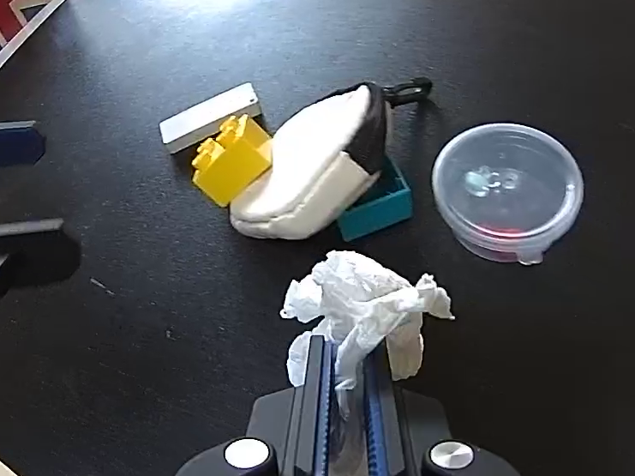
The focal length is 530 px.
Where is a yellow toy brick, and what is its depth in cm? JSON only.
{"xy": [230, 160], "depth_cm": 22.5}
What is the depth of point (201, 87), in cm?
31.2
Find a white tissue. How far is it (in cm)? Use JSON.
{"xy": [373, 288], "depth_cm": 14.0}
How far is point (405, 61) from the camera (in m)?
0.29
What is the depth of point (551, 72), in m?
0.27
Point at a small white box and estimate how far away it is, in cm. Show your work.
Position in the image: (192, 125)
Endpoints: (163, 140), (256, 96)
Size in pixels = √((256 − 163)² + (140 − 96)²) = 103 px
Actual size ≈ 5.7 cm
Distance = focal length × actual size / size in pixels = 530 × 5.7 / 103 = 29.3 cm
